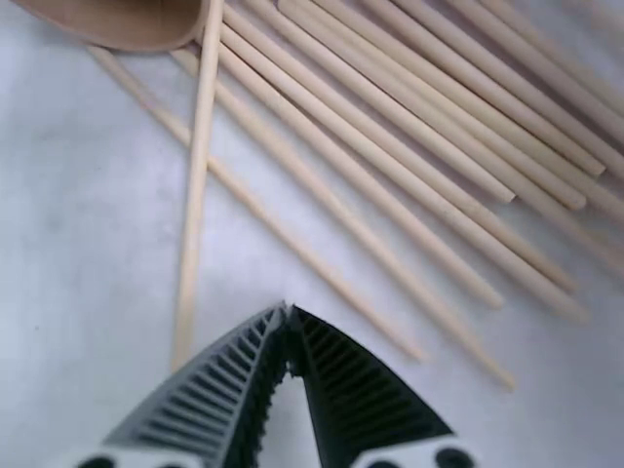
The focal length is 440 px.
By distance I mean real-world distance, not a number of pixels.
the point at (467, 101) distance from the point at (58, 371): 16.0 cm
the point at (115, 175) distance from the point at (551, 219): 14.3 cm
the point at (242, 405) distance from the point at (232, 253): 6.5 cm
